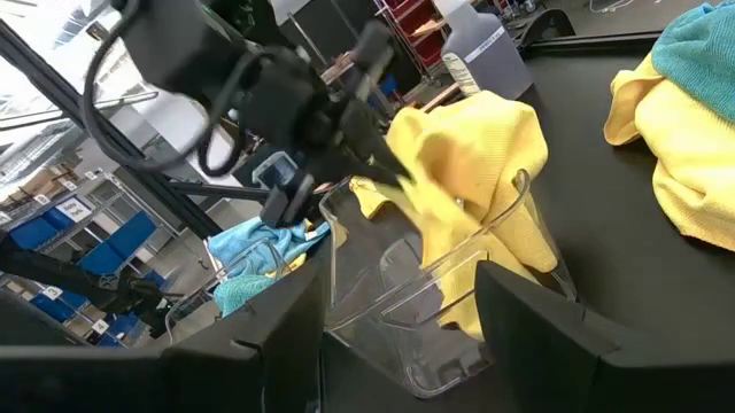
Left or right: which way must the jaws travel to line up with the blue towel near column 241, row 250?

Left.

Are my finger tips less than 100mm off from the yellow towel near column 657, row 114?

No.

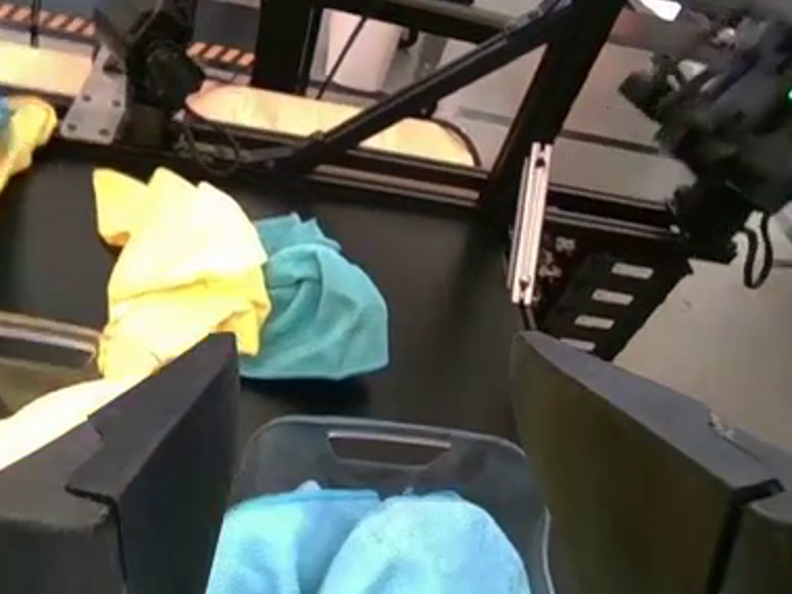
Left or right: which way must the jaws travel to line up with the yellow towel near column 186, row 280?

Left.

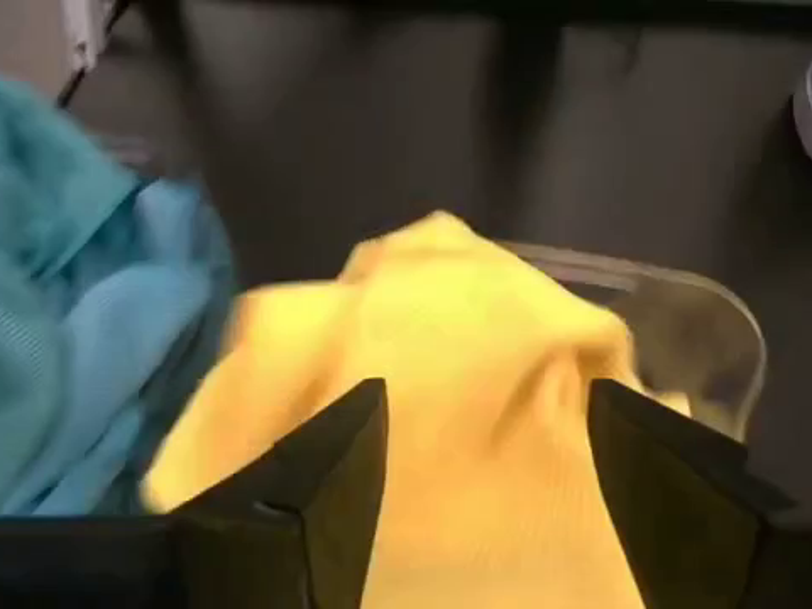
Left or right: which way must the jaws travel to line up with the blue towel near column 66, row 288?

Left.

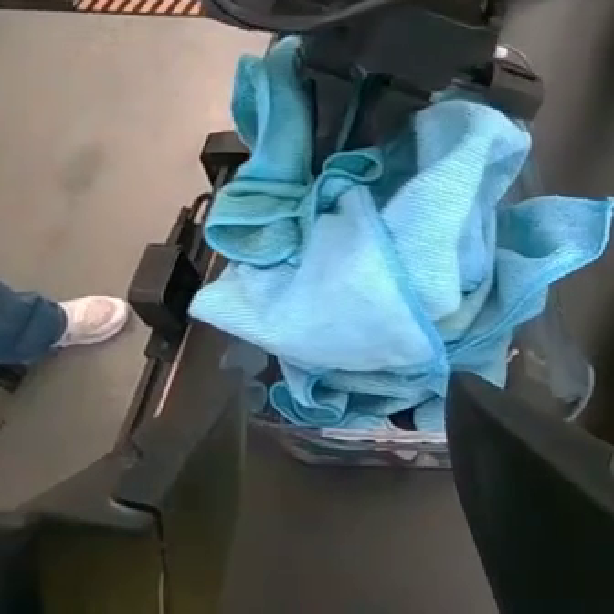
Left or right: which way must the jaws travel to line up with the blue towel near column 384, row 282?

Right.

